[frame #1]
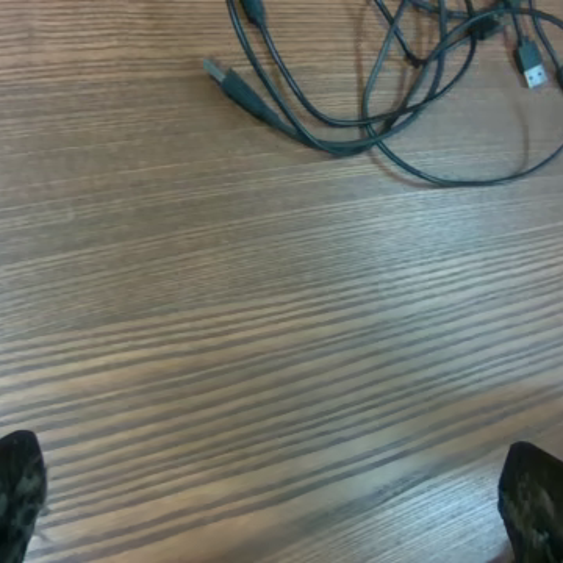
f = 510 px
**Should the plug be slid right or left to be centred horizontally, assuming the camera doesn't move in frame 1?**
left

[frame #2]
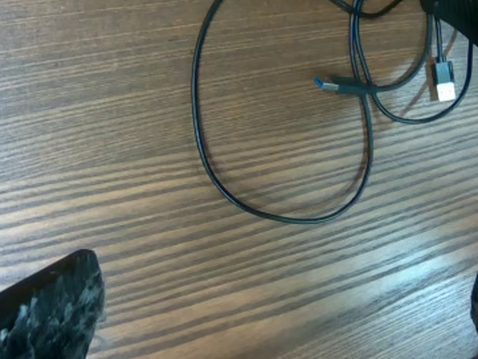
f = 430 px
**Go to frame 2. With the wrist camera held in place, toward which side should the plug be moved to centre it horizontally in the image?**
left

